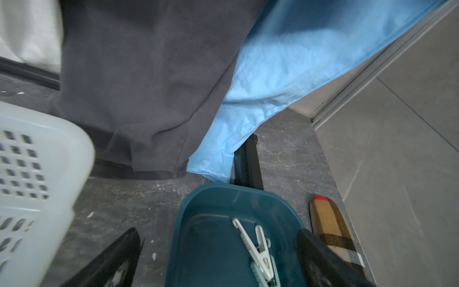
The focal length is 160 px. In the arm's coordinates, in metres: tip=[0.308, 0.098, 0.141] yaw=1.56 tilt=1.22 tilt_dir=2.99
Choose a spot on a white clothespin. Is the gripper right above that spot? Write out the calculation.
White clothespin: at (262, 258)
Spot straight below the gripper: (181, 264)
Error right in the image ≈ 0.103 m
Error up in the image ≈ 0.010 m
Image right, in the arm's axes = (cos(yaw), sin(yaw)) = (cos(1.56), sin(1.56)) = (0.011, 1.000)
Image up, in the arm's axes = (-sin(yaw), cos(yaw)) = (-1.000, 0.011)
Move = error right * image right + error up * image up = 0.103 * (0.011, 1.000) + 0.010 * (-1.000, 0.011) = (-0.009, 0.103) m
Target = tip + move = (0.308, 0.098) + (-0.009, 0.103) = (0.299, 0.201) m
Length of the move = sqrt((-0.009)^2 + 0.103^2) = 0.103 m
Lined up (within 0.02 m)? 0.103 >= 0.02, so no
